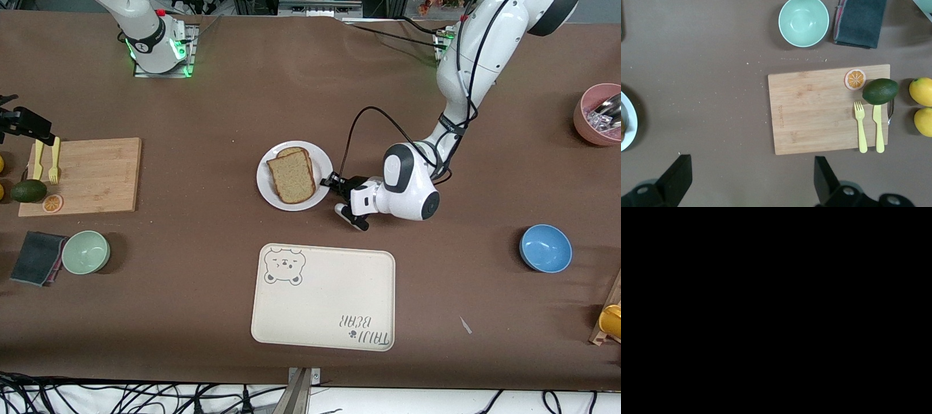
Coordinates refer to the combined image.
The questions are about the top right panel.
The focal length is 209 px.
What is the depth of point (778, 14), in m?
0.539
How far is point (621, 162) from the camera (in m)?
0.628
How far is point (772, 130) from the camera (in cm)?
60.4
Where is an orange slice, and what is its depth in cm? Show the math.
Location: (855, 79)
Edge pixels: (844, 79), (866, 79)
Size in the image = 866 − 844 = 22 px
Physical size ≈ 5.8 cm
Distance = focal length × physical size ÷ size in the image = 209 × 5.8 ÷ 22 = 55.1 cm
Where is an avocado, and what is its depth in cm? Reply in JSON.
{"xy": [879, 91], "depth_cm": 50.6}
